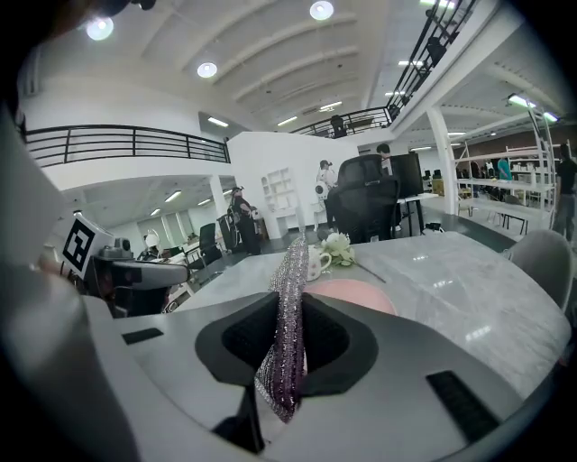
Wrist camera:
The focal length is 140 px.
Q1. the camera and the surface at [261, 289] less than 0.3 m apart? True or false?
A1. false

Q2. the camera and the surface at [305, 161] less than 1.7 m apart? True or false?
A2. false

Q3. the camera and the surface at [251, 140] less than 3 m apart? True or false?
A3. false

Q4. the camera and the surface at [323, 215] less than 3 m apart? True or false?
A4. false

